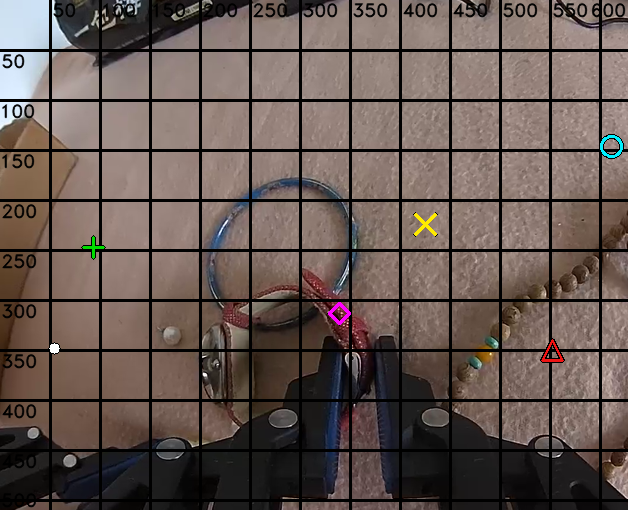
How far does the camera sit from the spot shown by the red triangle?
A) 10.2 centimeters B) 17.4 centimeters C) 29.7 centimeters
A)
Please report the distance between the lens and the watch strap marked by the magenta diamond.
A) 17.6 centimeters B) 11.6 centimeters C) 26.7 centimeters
B)
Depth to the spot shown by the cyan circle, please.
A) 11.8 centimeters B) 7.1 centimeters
A)
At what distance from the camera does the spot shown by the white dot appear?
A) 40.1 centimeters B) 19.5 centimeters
B)
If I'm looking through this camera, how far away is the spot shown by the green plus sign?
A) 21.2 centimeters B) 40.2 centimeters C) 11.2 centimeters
A)
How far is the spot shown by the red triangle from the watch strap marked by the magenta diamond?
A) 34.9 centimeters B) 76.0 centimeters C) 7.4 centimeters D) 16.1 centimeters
C)
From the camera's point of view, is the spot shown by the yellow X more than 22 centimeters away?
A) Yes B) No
B)
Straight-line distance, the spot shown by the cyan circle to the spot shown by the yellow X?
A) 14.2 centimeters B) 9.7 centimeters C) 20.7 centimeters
B)
